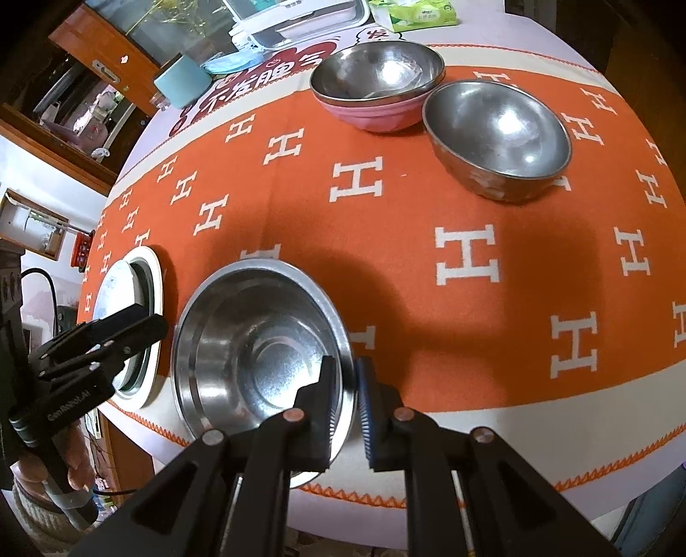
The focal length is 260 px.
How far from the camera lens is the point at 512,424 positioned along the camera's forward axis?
13.5 centimetres

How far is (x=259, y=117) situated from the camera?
0.291 meters

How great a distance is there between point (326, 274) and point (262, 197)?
117 mm

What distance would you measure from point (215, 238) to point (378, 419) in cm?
25.1

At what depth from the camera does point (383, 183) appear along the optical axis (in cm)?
20.4

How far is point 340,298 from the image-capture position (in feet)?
0.634

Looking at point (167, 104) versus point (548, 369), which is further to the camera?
point (167, 104)

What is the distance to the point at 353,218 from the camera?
8.08 inches

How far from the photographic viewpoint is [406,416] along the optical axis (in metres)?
0.077

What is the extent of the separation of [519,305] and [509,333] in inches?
0.84

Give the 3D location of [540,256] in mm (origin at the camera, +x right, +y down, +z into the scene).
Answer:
(144, -28, 152)

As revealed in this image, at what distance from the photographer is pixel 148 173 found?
14.96 inches

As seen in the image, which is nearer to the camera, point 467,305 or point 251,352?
point 467,305

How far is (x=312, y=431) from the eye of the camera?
7.3 centimetres

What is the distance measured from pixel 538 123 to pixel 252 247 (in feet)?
0.876

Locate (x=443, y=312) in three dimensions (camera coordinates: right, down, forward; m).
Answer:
(0.067, 0.012, 0.168)

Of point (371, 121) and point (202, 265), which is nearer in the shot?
point (371, 121)
